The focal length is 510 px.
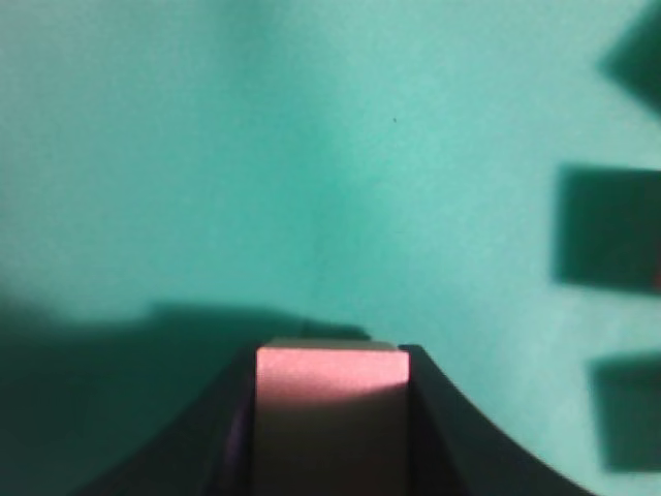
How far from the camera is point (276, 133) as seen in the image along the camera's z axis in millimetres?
137

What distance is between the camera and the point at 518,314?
5.33 inches

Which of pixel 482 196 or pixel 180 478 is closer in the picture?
pixel 180 478

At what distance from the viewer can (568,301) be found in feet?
0.437

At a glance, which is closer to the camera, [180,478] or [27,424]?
[180,478]

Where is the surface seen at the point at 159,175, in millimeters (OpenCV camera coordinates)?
(-48, -15, 141)

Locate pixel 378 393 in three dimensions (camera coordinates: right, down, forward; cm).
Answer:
(0.9, 3.3, 10.1)

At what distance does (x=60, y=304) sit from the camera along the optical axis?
144 millimetres

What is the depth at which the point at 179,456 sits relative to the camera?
0.240 ft

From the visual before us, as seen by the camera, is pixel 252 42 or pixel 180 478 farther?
pixel 252 42

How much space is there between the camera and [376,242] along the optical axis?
0.139 meters

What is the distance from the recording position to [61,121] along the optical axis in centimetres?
14.4

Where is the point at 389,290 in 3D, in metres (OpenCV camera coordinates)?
(0.016, 0.017, 0.140)

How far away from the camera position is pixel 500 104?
0.136 meters

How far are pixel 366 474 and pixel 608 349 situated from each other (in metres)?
0.075

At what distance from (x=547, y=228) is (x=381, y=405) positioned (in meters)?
0.067

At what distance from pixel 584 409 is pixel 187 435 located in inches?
4.16

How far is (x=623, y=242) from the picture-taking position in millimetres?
130

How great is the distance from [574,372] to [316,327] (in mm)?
69

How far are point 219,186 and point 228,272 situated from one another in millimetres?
24

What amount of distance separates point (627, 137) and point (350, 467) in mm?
104
